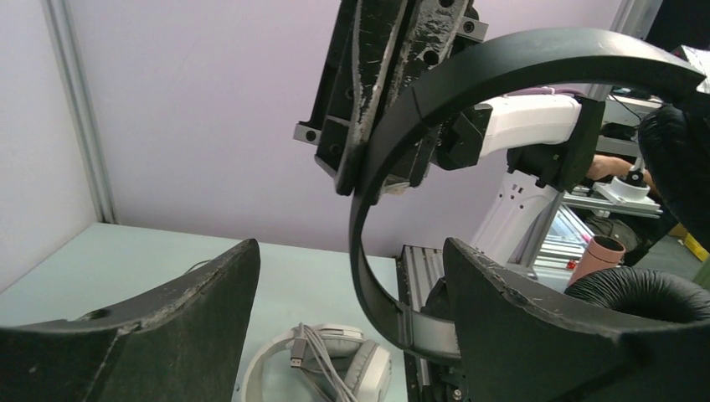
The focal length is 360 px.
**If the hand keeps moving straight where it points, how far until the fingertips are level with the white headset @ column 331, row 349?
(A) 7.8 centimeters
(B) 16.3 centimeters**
(A) 7.8 centimeters

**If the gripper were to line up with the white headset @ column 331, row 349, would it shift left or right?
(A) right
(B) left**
(B) left

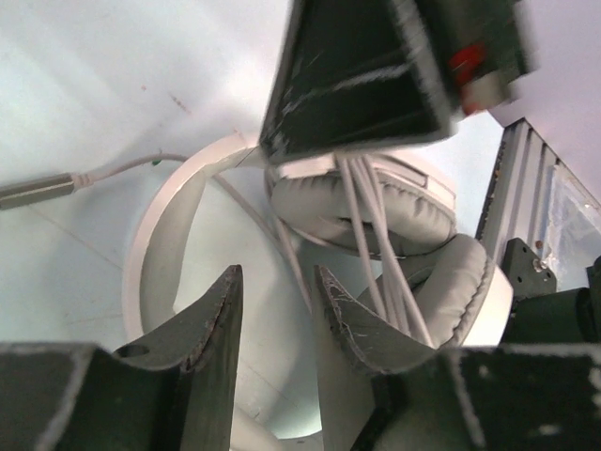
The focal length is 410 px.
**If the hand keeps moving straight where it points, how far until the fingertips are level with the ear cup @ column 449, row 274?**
2.9 centimeters

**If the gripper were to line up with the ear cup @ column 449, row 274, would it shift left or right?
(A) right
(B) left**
(A) right

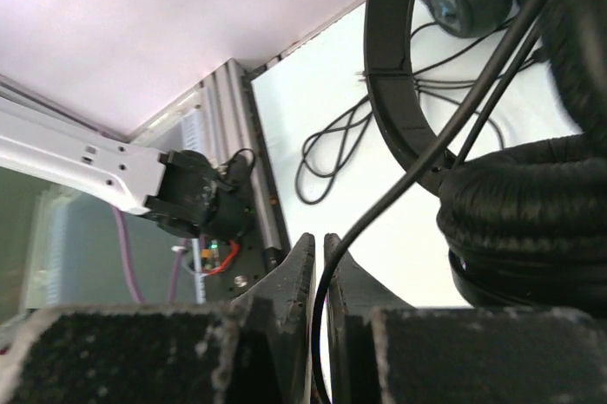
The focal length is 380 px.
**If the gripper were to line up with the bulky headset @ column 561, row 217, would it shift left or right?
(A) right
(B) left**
(A) right

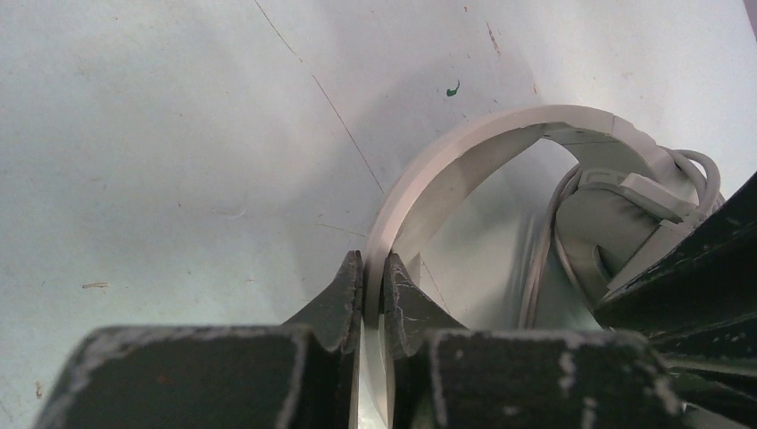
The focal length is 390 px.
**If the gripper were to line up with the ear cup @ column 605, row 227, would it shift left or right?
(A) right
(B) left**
(A) right

